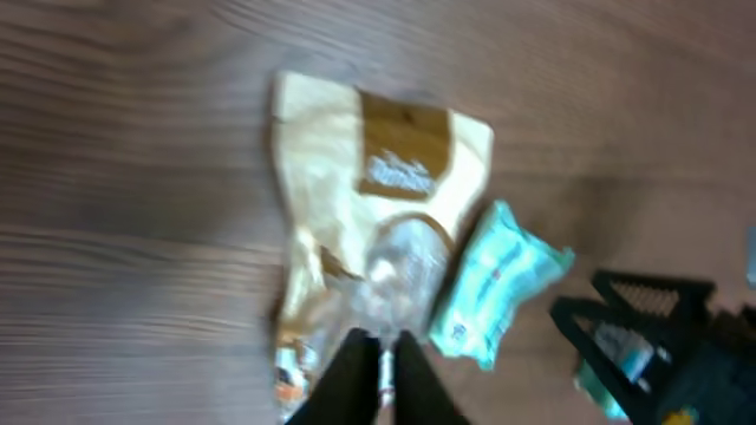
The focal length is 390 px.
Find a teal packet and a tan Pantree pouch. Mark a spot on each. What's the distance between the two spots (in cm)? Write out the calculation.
Teal packet: at (513, 265), depth ≈ 27.5 cm
Tan Pantree pouch: at (384, 159), depth ≈ 21.5 cm
Difference across the image ≈ 11.5 cm
Depth difference = 27.5 - 21.5 = 6.0 cm
Total distance = √(difference across the image² + depth difference²) = √(11.5² + 6.0²) = 13.0 cm
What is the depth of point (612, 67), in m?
0.300
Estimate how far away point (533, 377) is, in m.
0.373
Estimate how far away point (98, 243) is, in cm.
21.0
